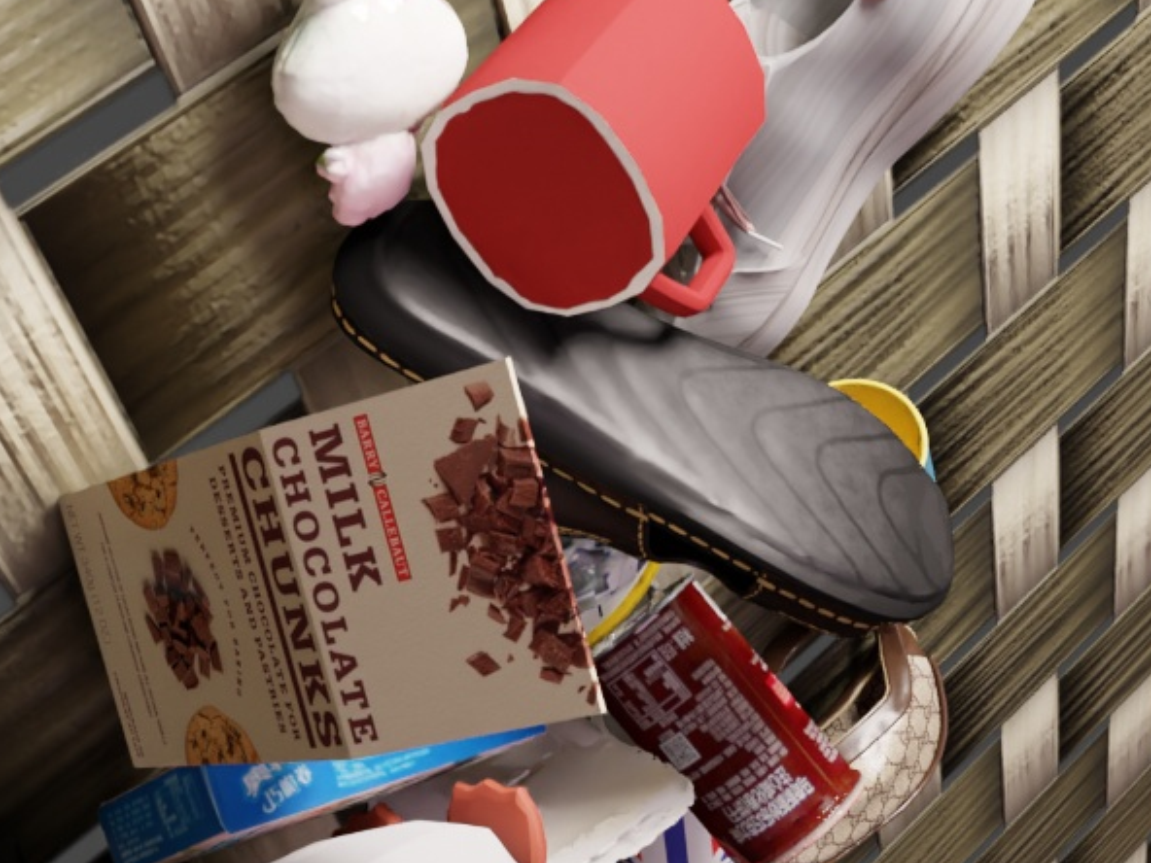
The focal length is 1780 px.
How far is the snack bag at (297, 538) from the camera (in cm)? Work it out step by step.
Edges: (103, 665), (559, 534)
Real size across the view ≈ 14.2 cm
Apparent size = √((559 − 103)² + (665 − 534)²) = 474 px
Depth = focal length × real size ÷ apparent size = 1780 × 14.2 ÷ 474 = 53.3 cm
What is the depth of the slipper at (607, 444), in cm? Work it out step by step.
Edges: (333, 288), (951, 573)
Real size across the view ≈ 25.1 cm
Apparent size = √((951 − 333)² + (573 − 288)²) = 681 px
Depth = focal length × real size ÷ apparent size = 1780 × 25.1 ÷ 681 = 65.6 cm
